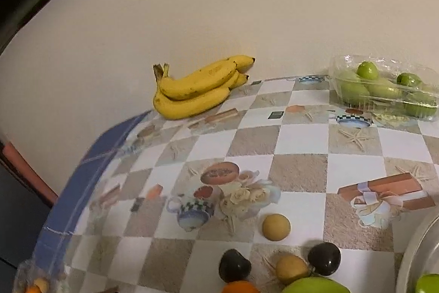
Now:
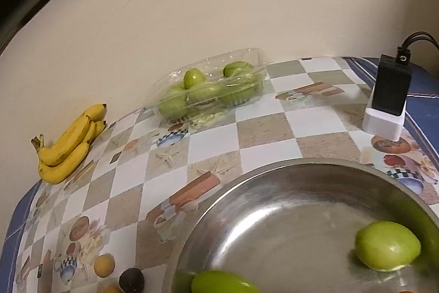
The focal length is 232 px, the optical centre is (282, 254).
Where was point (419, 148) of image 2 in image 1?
out of view
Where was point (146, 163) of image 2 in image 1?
[327, 135]
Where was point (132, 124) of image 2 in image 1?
[289, 89]
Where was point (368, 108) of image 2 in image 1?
out of view
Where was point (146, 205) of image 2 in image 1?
[335, 178]
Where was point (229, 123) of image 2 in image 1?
[415, 133]
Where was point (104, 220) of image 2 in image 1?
[268, 175]
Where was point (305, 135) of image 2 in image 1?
out of view
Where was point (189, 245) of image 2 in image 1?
[422, 243]
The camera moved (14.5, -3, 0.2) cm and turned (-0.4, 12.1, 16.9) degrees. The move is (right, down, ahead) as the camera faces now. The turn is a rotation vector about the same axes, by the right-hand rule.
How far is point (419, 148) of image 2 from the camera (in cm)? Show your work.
In image 1: out of view, so can't triangulate
Depth by eye: about 23.1 cm
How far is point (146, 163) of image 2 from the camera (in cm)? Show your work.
In image 1: (327, 135)
Lens distortion: too large to triangulate
Depth by eye: about 26.7 cm
